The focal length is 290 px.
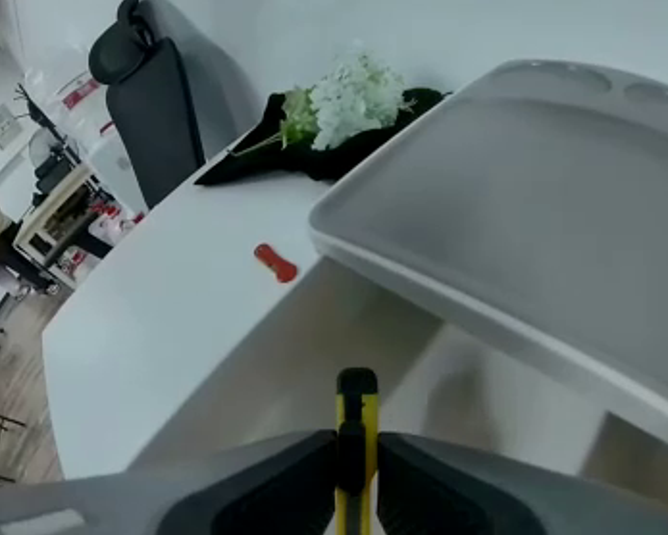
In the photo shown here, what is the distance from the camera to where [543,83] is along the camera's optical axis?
0.154m

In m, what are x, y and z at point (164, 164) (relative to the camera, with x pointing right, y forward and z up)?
(-0.493, 0.780, 0.302)

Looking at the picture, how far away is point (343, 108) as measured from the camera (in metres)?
0.275

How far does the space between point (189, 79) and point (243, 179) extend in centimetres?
53.3

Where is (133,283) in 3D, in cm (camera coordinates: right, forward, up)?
(-25.4, 33.6, -1.7)

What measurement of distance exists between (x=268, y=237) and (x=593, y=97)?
0.292 metres

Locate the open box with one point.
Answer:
(491, 380)

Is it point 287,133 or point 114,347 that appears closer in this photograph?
point 114,347

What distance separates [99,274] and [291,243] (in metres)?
0.338

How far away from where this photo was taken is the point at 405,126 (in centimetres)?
30.6

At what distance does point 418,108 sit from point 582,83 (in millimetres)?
196

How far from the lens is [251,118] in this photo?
25.26 inches

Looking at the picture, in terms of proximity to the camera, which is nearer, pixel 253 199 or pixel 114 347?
pixel 114 347

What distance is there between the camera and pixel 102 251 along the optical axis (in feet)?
2.948

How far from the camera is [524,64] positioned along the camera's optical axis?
0.183 metres

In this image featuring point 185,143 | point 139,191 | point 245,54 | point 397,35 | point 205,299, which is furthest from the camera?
point 139,191

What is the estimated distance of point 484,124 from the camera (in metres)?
0.144

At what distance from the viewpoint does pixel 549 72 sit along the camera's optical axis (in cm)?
16.2

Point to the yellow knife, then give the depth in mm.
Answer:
[355,466], 84 mm
